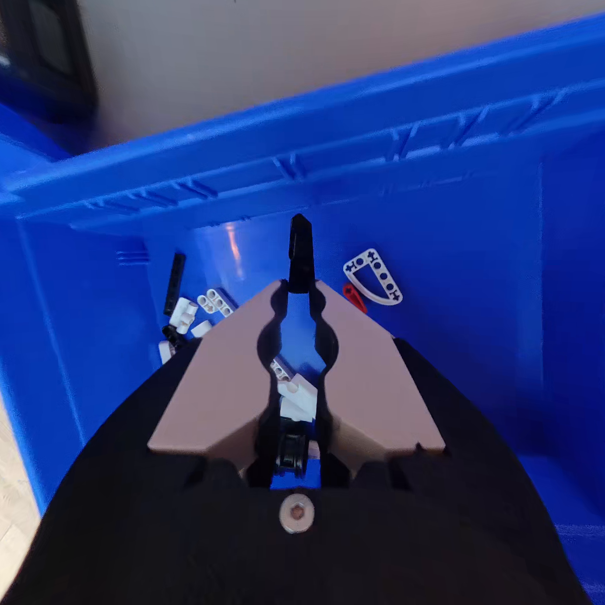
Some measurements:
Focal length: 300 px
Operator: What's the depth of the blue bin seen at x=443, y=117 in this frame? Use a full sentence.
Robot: From where the picture was taken, the blue bin seen at x=443, y=117 is about 10.9 cm away.
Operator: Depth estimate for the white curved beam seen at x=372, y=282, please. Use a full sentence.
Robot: The range from the camera to the white curved beam seen at x=372, y=282 is 19.7 cm.
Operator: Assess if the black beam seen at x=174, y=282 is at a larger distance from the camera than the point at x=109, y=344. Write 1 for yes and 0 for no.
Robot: 1
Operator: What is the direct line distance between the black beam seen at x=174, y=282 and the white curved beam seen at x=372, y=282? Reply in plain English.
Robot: Straight-line distance, the black beam seen at x=174, y=282 to the white curved beam seen at x=372, y=282: 14.2 cm.
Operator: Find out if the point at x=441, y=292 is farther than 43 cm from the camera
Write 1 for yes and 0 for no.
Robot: 0
